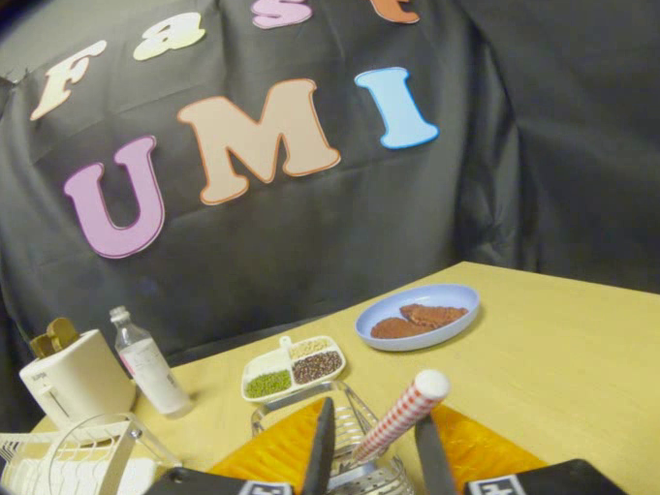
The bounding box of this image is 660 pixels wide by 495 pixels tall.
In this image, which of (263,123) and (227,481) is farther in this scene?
(263,123)

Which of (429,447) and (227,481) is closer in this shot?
(227,481)

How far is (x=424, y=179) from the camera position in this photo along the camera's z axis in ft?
2.692

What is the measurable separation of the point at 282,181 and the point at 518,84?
828 millimetres

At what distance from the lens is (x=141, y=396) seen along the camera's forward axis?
47.4 cm

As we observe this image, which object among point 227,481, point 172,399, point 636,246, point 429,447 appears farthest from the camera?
point 636,246

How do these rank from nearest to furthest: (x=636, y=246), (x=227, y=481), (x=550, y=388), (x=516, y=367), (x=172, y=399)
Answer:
(x=227, y=481)
(x=550, y=388)
(x=516, y=367)
(x=172, y=399)
(x=636, y=246)

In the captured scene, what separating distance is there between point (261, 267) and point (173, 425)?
0.501 metres

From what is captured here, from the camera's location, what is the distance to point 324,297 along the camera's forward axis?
2.716 ft

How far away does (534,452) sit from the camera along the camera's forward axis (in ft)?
0.513

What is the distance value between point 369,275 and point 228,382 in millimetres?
486

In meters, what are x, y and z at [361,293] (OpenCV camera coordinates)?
(0.084, 0.138, 0.829)

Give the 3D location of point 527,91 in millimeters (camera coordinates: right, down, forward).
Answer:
(593, -601, 749)

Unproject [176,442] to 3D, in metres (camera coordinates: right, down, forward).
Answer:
(-0.223, 0.287, 0.313)

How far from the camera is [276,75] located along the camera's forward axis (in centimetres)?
76.2

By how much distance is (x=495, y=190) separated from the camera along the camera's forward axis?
2.752 feet

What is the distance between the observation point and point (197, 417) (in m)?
0.370

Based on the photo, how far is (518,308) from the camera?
1.325ft

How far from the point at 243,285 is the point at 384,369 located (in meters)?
0.511

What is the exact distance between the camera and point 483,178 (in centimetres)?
83.7

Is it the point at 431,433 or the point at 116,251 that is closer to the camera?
the point at 431,433

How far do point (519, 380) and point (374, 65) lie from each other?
97.7cm

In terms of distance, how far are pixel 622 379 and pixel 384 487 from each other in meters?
0.255
